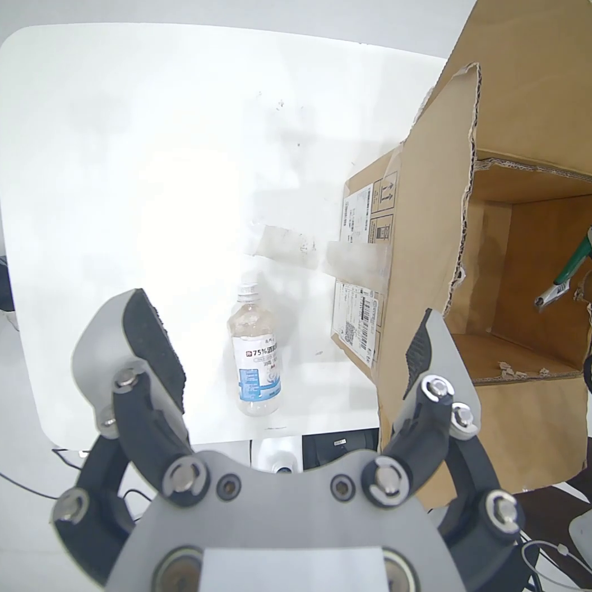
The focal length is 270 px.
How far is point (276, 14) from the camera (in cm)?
82.0
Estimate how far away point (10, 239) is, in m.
0.332
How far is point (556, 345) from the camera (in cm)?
34.9
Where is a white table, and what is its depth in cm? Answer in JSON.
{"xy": [134, 196], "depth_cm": 34.6}
